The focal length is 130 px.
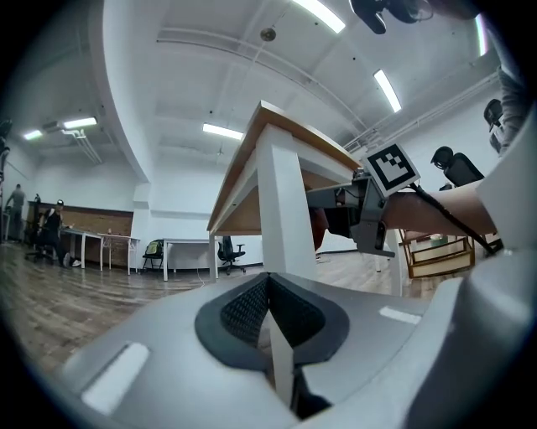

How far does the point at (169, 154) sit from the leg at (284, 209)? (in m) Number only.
4.16

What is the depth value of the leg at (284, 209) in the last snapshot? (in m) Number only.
0.14

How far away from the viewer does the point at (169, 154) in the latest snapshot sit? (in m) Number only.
2.82

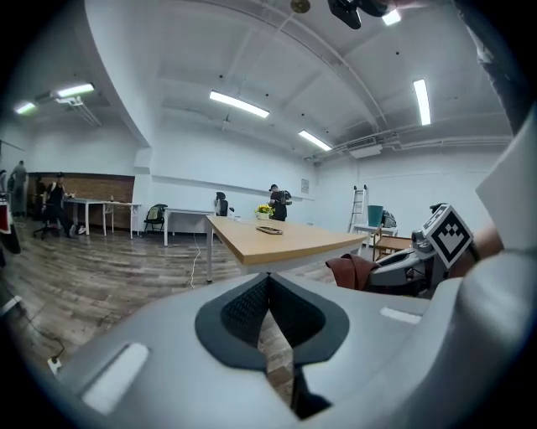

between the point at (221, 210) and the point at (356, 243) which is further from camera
point at (221, 210)

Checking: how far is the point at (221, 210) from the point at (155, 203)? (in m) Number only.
1.75

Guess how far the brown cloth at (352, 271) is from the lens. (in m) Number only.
0.19

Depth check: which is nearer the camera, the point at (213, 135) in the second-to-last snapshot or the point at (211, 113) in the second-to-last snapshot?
point at (211, 113) in the second-to-last snapshot

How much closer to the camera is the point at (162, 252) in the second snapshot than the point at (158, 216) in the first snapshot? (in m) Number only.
0.82

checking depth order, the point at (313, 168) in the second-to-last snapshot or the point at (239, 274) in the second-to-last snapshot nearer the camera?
point at (313, 168) in the second-to-last snapshot

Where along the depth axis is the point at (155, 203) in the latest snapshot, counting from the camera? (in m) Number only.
2.54

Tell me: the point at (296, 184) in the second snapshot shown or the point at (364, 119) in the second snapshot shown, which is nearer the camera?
point at (364, 119) in the second snapshot shown

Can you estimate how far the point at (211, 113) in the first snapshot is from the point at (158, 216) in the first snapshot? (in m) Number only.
2.73

